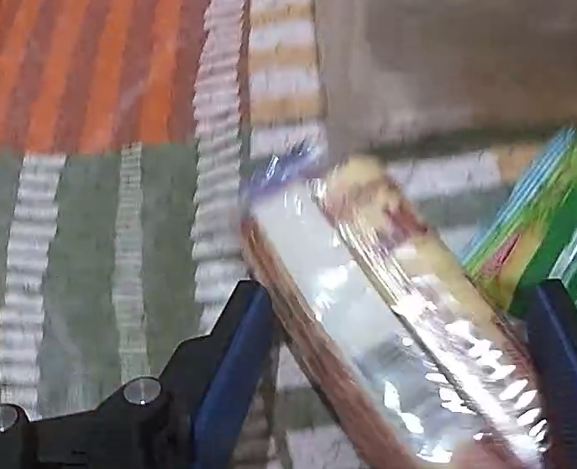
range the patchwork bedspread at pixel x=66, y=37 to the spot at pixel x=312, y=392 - 6.9 in
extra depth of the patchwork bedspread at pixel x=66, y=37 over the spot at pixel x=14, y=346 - 2.1 in
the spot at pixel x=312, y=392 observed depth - 5.3 in
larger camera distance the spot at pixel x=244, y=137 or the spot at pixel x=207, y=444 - The spot at pixel x=244, y=137
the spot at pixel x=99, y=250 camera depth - 6.4 in
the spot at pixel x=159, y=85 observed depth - 7.4 in
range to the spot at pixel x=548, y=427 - 3.5 in
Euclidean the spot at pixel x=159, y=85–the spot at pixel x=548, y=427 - 6.7 in
